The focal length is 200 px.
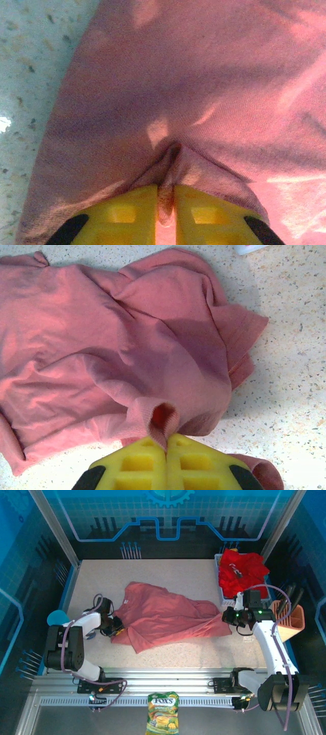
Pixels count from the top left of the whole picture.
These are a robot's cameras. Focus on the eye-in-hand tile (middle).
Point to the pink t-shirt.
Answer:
[112, 347]

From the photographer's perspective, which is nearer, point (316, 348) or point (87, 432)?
point (316, 348)

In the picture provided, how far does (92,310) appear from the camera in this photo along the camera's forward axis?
0.280 m

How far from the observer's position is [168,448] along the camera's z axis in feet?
0.246

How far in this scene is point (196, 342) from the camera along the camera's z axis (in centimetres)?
22.6

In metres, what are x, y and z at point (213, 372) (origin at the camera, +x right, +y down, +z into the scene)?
(0.050, 0.003, 0.201)

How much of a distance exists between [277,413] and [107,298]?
0.807 feet

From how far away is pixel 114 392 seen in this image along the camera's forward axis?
235 millimetres

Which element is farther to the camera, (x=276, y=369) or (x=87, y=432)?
(x=87, y=432)

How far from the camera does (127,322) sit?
25.8 cm

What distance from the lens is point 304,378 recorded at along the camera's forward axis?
0.193 m

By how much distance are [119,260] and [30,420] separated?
308 mm

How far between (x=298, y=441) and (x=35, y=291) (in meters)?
0.411

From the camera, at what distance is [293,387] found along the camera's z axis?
0.645 feet

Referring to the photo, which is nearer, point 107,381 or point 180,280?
point 180,280

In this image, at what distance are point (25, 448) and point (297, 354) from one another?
0.446m

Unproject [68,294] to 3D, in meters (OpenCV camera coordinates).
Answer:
(-0.142, -0.111, 0.294)

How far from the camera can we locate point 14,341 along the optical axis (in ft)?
1.170
